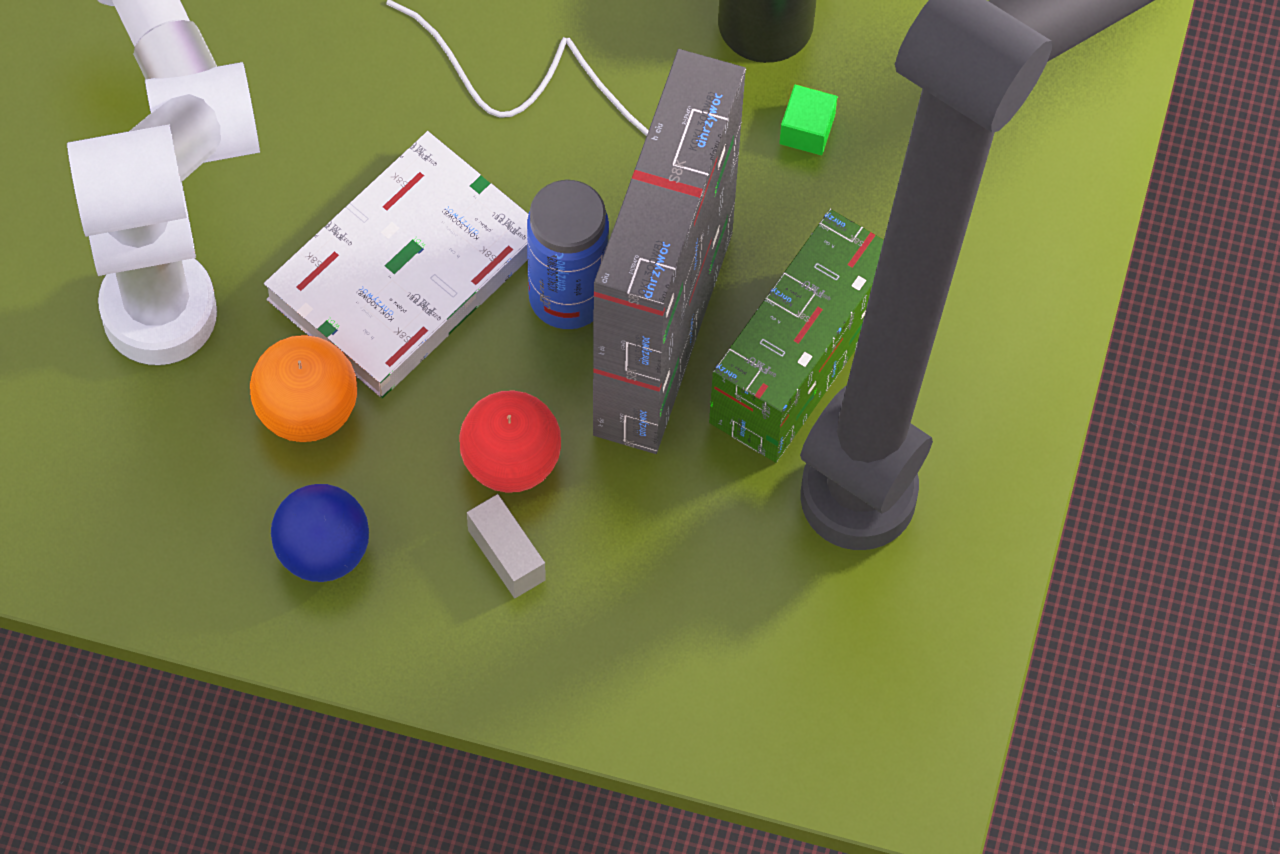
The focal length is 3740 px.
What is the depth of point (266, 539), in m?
2.878
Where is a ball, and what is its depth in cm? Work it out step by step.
Pixel: (320, 532)
Opposite edges: (271, 533), (368, 533)
Apparent size = 368 - 271 = 97 px
Physical size ~ 7.3 cm
Distance from the camera = focal length * physical size / apparent size = 3740 * 7.3 / 97 = 281.5 cm
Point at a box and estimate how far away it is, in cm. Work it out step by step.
Pixel: (797, 338)
Opposite edges: (731, 435), (872, 234)
Apparent size = sqrt((872 - 731)**2 + (435 - 234)**2) = 246 px
Physical size ~ 19.0 cm
Distance from the camera = focal length * physical size / apparent size = 3740 * 19.0 / 246 = 288.9 cm
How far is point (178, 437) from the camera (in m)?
2.913
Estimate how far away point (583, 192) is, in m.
2.844
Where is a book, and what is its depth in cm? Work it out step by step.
Pixel: (403, 263)
Opposite edges: (325, 339), (489, 182)
Apparent size = sqrt((489 - 325)**2 + (339 - 182)**2) = 227 px
Physical size ~ 18.7 cm
Distance from the camera = focal length * physical size / apparent size = 3740 * 18.7 / 227 = 308.1 cm
